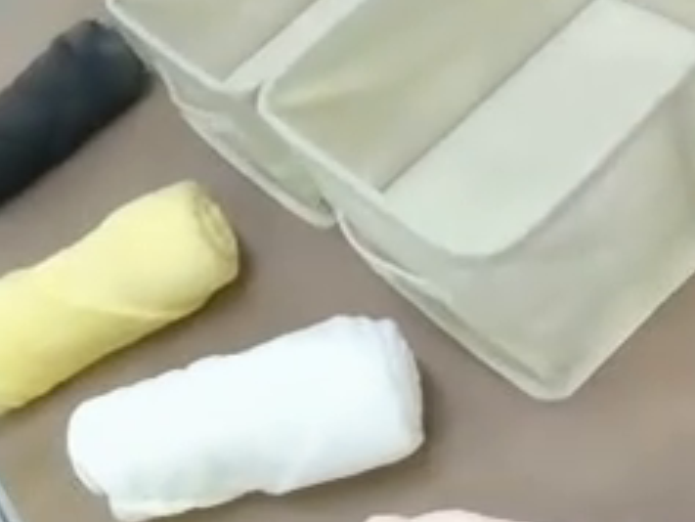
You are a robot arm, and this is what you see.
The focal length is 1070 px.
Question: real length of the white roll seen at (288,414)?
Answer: 209 millimeters.

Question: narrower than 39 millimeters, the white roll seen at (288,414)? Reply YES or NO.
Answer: NO.

